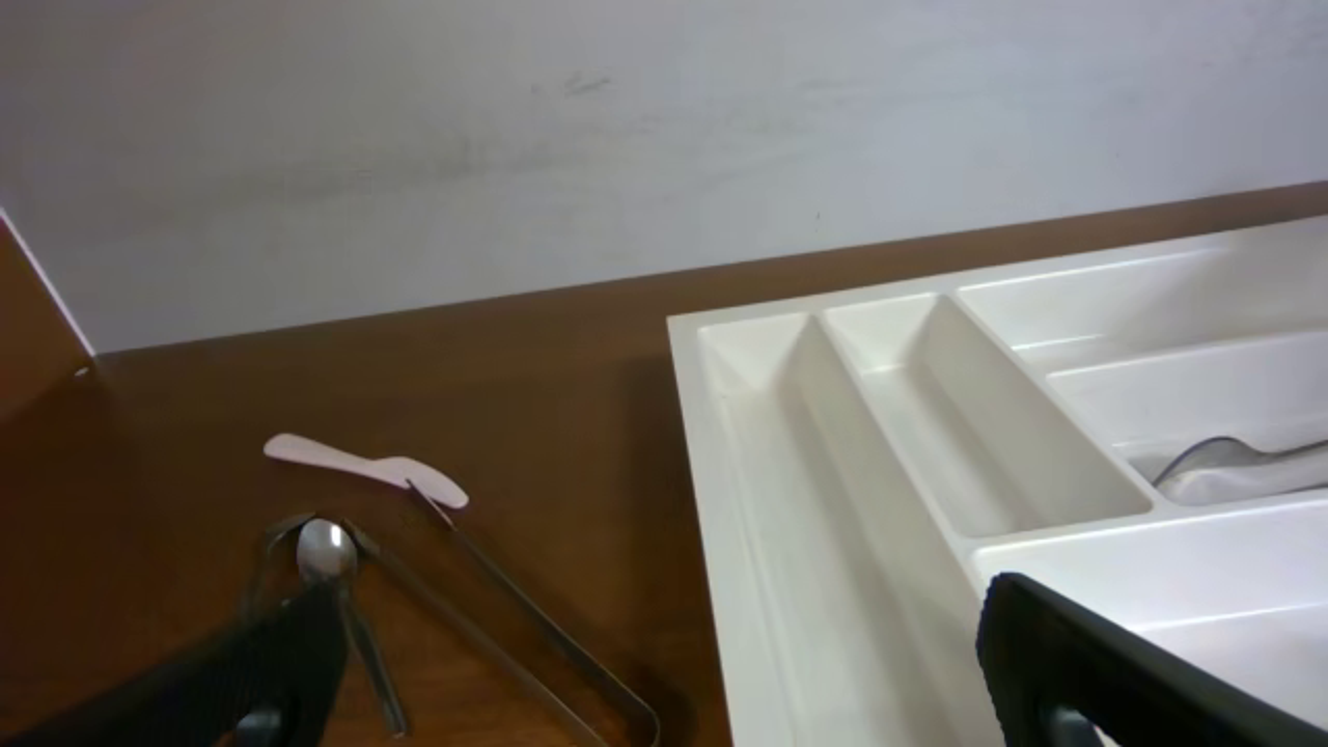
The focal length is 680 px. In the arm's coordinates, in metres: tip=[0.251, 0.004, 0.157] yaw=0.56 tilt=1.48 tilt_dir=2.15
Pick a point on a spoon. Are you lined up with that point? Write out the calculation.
Spoon: at (324, 546)
Going straight down, the gripper lands: below the image
Gap right in the image ≈ -0.196 m
Gap up in the image ≈ 0.183 m
Image right, in the arm's axes = (cos(yaw), sin(yaw)) = (cos(0.56), sin(0.56)) = (0.847, 0.531)
Image up, in the arm's axes = (-sin(yaw), cos(yaw)) = (-0.531, 0.847)
Move = gap right * image right + gap up * image up = -0.196 * (0.847, 0.531) + 0.183 * (-0.531, 0.847) = (-0.263, 0.051) m
New position = tip + move = (0.251, 0.004) + (-0.263, 0.051) = (-0.012, 0.055) m
Distance to move = sqrt((-0.263)^2 + 0.051^2) = 0.268 m
Lined up (within 0.02 m)? 0.268 >= 0.02, so no
